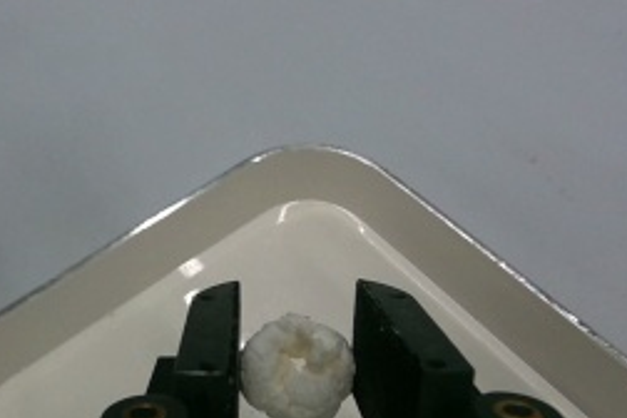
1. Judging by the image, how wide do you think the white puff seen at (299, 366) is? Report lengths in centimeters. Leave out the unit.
1.7
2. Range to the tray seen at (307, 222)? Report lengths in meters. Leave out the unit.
0.172
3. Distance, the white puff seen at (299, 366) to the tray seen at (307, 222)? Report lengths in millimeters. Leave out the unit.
94
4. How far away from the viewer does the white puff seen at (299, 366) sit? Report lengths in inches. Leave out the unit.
3.3
